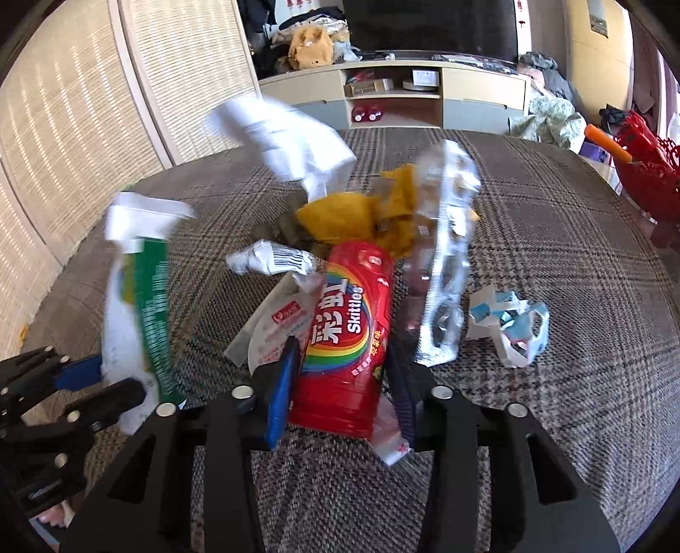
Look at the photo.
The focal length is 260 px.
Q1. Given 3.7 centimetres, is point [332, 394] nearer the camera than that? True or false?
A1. false

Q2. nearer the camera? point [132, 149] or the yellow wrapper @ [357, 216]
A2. the yellow wrapper @ [357, 216]

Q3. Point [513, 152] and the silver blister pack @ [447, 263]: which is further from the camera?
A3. point [513, 152]

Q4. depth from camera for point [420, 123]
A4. about 118.3 centimetres

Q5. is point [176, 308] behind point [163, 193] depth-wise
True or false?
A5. false

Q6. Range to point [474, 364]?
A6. about 12.1 centimetres

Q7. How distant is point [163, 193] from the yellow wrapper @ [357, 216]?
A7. about 40.6 centimetres

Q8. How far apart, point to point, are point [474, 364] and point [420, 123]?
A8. about 142.8 centimetres

